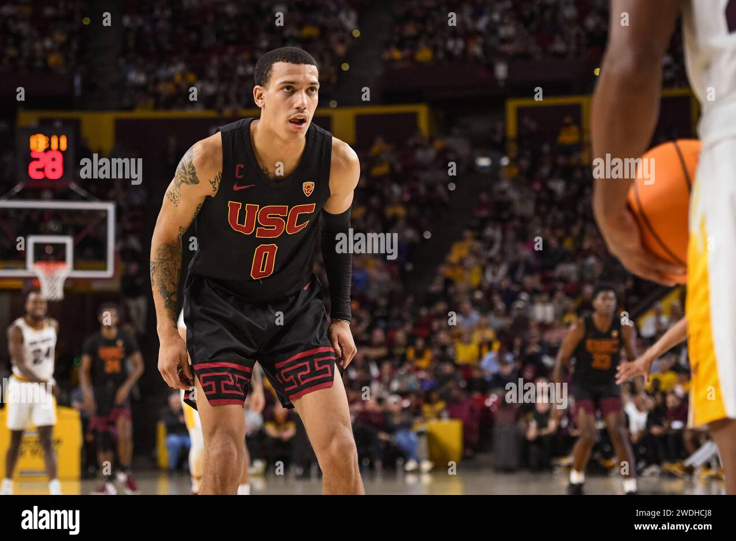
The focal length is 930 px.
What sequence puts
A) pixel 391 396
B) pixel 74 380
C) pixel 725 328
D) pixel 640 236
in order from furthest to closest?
pixel 74 380 → pixel 391 396 → pixel 640 236 → pixel 725 328

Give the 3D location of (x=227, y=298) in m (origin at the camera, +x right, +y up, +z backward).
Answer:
(-0.59, -0.12, -3.92)

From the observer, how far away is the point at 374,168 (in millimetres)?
17064

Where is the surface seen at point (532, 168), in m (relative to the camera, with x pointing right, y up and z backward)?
(2.91, 1.80, -16.46)

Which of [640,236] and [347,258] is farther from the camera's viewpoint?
[347,258]

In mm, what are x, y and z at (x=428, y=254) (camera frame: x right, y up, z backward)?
(1080, 280, -16502)

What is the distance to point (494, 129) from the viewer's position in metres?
18.0

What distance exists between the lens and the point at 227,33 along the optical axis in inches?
771

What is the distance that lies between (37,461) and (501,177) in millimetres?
9431

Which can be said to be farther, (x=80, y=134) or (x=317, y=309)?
(x=80, y=134)

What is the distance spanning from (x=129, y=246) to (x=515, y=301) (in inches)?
268

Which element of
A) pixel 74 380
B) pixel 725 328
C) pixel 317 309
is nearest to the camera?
pixel 725 328

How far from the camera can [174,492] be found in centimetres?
889

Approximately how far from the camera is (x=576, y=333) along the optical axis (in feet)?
27.8

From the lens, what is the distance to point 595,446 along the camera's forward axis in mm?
10667

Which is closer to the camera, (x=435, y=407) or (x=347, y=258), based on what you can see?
(x=347, y=258)

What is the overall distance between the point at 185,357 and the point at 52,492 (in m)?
5.24

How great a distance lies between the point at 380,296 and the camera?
14633 mm

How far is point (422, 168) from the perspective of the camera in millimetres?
17112

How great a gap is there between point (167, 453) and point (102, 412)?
1.99 meters

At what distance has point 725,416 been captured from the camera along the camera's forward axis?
5.20 feet

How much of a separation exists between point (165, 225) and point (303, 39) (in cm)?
1620

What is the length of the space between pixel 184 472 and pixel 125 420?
2155 mm
